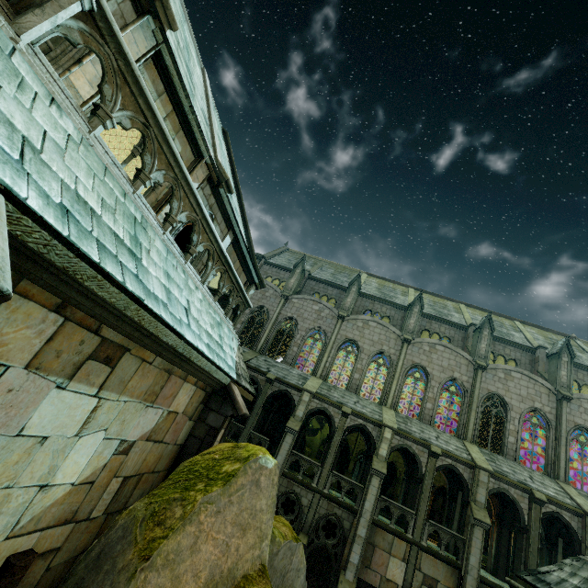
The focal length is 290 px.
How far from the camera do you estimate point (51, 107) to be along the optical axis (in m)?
3.06

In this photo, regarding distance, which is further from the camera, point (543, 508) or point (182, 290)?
point (543, 508)

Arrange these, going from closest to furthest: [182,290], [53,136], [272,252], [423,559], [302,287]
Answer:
[53,136] → [182,290] → [423,559] → [302,287] → [272,252]

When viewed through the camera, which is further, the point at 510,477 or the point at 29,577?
the point at 510,477

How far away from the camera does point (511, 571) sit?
1184 inches

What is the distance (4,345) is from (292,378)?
71.3 feet

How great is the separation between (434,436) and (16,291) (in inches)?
960

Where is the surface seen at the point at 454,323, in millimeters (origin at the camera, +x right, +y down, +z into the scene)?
(16249, 3026, 29797)

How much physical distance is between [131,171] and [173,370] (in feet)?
53.9

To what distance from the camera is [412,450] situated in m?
19.8

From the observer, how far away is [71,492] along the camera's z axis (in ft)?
13.9

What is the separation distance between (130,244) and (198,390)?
13.4 ft

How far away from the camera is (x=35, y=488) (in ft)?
12.0

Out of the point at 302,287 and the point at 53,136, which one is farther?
the point at 302,287

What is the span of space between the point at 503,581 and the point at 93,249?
28.2m

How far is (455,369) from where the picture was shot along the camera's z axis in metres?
24.7

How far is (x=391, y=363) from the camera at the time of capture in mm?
25391

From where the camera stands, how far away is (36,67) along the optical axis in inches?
116

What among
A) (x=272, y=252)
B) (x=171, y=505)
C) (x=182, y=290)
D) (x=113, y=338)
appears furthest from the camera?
(x=272, y=252)

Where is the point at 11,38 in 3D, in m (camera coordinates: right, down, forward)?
(-2.60, -2.35, 2.71)

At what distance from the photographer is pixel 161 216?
27.0 ft

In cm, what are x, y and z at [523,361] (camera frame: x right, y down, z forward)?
(2164, 637, 2775)

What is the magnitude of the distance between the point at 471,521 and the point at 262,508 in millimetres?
18814
